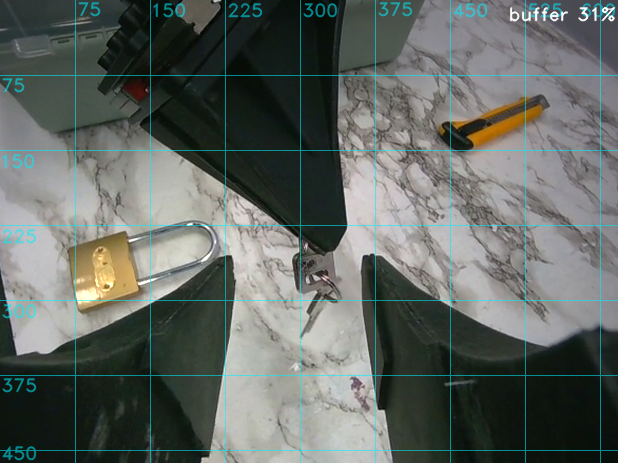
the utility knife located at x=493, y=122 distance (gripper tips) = 368 mm
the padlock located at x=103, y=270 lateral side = left
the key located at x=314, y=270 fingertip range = 16 mm
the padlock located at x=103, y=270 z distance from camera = 319 mm
